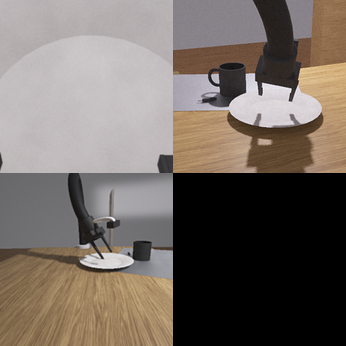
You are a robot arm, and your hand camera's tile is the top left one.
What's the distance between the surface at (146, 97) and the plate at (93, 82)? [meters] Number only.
0.029

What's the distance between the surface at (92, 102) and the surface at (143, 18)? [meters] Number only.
0.051

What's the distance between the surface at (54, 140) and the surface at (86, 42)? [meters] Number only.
0.056

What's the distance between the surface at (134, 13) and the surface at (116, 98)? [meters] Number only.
0.045

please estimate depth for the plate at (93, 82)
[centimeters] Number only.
14.9

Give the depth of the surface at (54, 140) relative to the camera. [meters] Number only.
0.152

